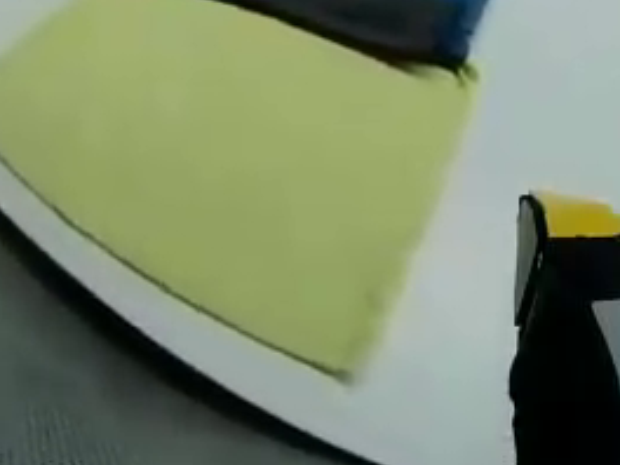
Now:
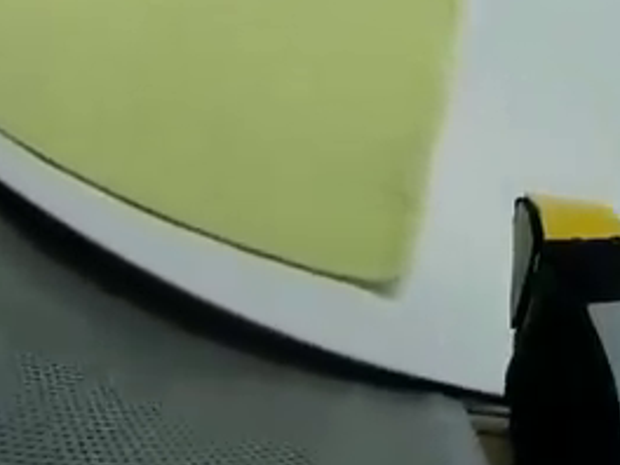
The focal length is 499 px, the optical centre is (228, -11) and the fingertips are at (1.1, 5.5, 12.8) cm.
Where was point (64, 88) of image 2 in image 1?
[87, 154]
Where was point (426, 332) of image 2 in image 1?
[375, 421]
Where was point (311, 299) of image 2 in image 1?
[279, 376]
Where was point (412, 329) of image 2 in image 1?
[364, 417]
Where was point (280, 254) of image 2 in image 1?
[257, 333]
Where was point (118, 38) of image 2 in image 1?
[142, 116]
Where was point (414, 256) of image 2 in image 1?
[374, 353]
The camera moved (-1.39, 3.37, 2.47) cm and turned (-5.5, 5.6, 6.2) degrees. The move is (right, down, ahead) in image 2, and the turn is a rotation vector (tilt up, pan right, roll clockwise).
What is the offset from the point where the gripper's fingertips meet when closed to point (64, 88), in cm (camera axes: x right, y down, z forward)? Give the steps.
Match in image 1: (87, 154)
Lens distortion: too large to triangulate
Estimated depth ~ 29.9 cm
Right of the camera ~ -10.3 cm
Down from the camera ~ 6.2 cm
Offset = (right, down, depth) - fingertips = (-10.3, 6.2, 29.9) - (1.1, 5.5, 12.8) = (-11.4, 0.7, 17.1) cm
Between the fingers? no
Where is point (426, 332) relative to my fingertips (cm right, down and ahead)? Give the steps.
Match in image 1: (375, 421)
Lens distortion: too large to triangulate
Estimated depth ~ 17.3 cm
Right of the camera ~ 9.0 cm
Down from the camera ~ 15.5 cm
Offset = (right, down, depth) - fingertips = (9.0, 15.5, 17.3) - (1.1, 5.5, 12.8) = (7.9, 10.0, 4.5) cm
Between the fingers? no
